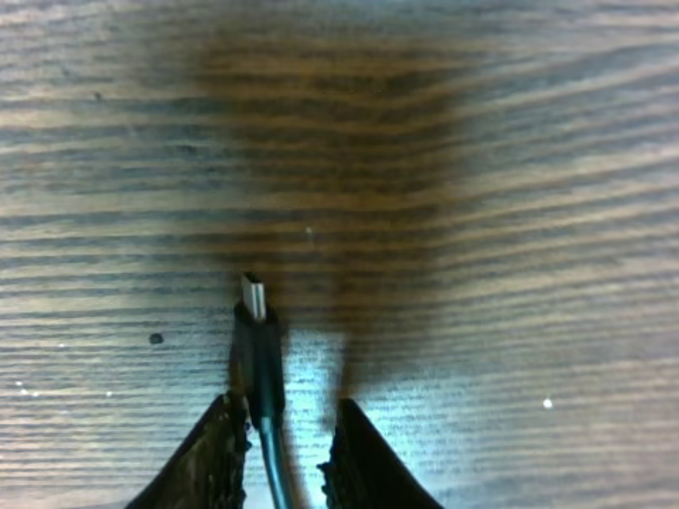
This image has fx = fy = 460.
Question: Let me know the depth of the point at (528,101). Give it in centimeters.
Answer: 7.8

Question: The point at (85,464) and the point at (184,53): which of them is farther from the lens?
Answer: point at (85,464)

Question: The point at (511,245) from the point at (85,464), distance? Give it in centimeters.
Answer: 10.9

